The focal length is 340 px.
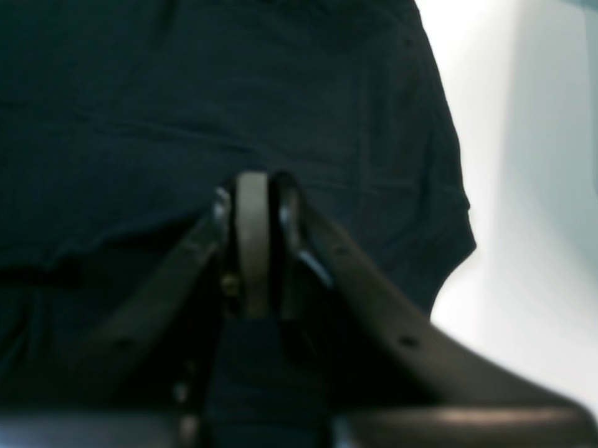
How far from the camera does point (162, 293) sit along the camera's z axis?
68mm

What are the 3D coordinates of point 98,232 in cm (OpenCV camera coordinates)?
(-12.7, 0.5, 20.6)

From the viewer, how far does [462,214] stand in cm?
24.1

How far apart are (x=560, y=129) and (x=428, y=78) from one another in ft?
0.343

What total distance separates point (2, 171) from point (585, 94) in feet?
1.422

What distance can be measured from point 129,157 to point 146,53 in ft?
0.290

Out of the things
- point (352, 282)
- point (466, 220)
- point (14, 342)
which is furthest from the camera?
point (466, 220)

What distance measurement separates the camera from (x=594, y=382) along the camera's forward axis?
0.219 meters

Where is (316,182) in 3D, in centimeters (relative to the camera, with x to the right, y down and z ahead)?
(1.1, -2.8, 23.6)

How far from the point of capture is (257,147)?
9.38 inches

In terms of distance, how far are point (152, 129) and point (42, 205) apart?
0.286 feet

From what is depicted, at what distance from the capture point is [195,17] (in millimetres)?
265

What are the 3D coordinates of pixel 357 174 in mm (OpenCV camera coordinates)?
(40, -34, 242)

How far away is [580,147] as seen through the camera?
0.888ft

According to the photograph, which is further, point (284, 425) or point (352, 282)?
point (284, 425)

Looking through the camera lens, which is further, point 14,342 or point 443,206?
point 443,206

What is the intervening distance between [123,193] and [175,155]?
0.043 m

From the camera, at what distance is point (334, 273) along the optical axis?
0.075m

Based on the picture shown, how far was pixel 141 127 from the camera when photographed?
0.231 m

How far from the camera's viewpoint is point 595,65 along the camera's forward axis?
0.298 meters

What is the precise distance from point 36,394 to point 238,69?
25.6 cm

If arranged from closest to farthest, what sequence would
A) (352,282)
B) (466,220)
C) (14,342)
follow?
(352,282), (14,342), (466,220)

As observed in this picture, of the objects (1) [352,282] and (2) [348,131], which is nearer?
(1) [352,282]
